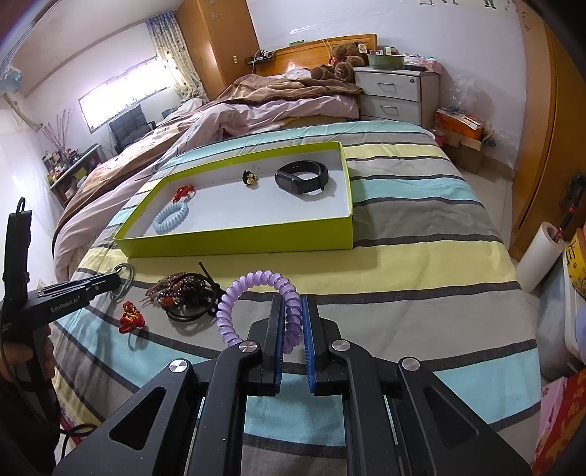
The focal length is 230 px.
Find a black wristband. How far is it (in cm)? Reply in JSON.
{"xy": [289, 182], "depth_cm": 23.8}
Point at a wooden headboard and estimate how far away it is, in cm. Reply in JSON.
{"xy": [310, 55], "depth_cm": 142.0}
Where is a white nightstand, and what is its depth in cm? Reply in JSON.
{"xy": [395, 95], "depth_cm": 89.3}
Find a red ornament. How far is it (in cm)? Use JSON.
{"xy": [131, 319], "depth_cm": 14.9}
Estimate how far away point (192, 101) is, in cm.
214.2
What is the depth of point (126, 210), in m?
0.347
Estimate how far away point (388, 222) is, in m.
0.188
